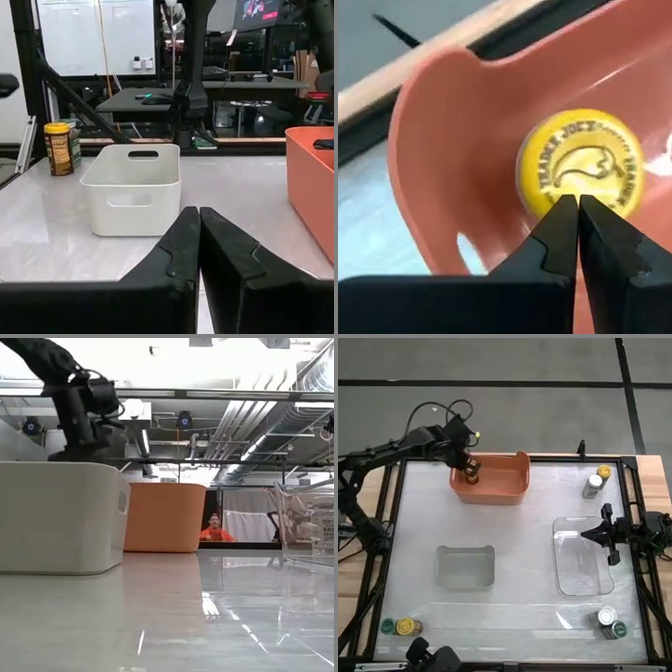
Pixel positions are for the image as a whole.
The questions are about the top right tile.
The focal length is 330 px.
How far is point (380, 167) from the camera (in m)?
0.23
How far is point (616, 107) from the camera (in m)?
0.24
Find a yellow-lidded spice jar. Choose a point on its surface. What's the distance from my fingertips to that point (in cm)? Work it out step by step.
Where the fingertips would meet: pixel (580, 211), depth ≈ 11.0 cm
Yellow-lidded spice jar: pixel (580, 167), depth ≈ 14.4 cm
Ahead = object depth - fingertip depth = 14.4 - 11.0 = 3.4 cm
Right of the fingertips ≈ 0.3 cm
Down from the fingertips ≈ -1.3 cm
Distance = sqrt(ahead^2 + right^2 + down^2) = sqrt(3.4^2 + 0.3^2 + (-1.3)^2) = 3.7 cm
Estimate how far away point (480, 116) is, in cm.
17.7
